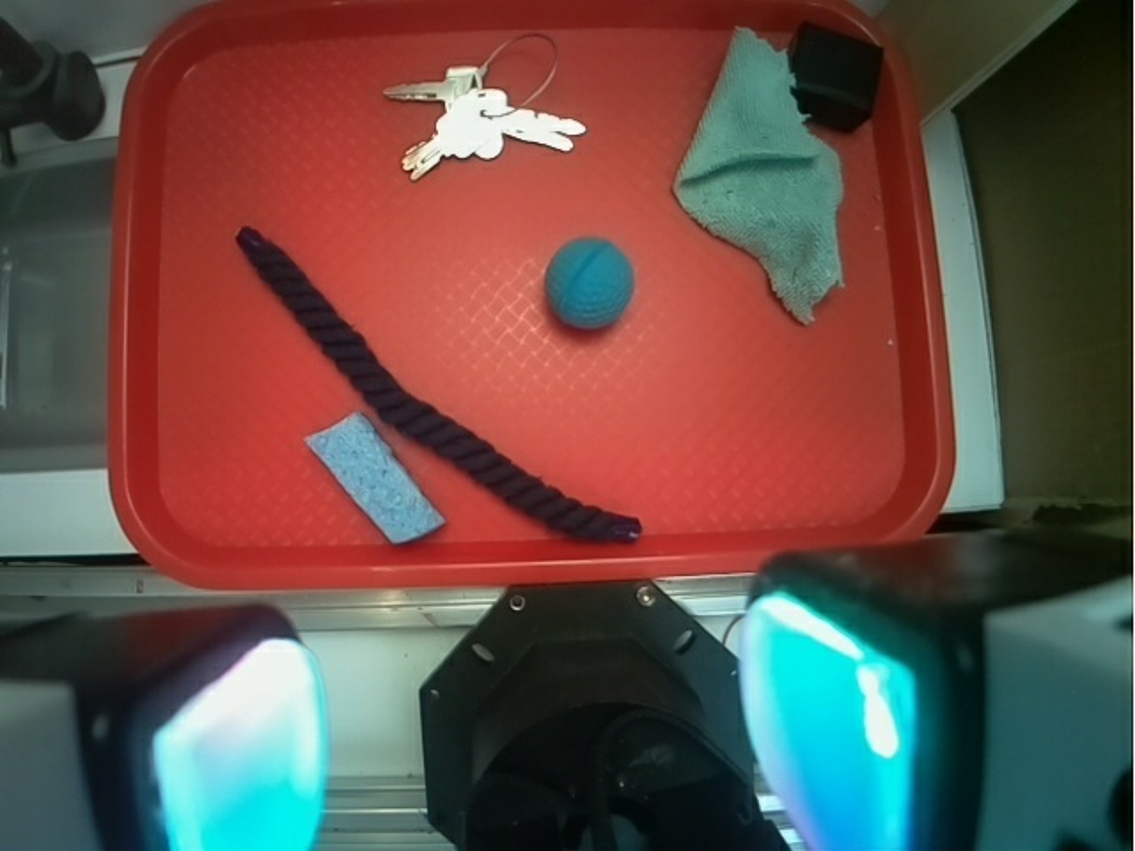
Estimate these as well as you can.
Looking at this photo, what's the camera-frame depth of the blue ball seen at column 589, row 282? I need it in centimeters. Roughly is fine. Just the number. 25
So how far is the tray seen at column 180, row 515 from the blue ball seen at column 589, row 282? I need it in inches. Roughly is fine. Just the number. 9
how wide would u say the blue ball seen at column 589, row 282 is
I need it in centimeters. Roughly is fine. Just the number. 4
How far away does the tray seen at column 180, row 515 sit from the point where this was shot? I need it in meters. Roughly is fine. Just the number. 0.28
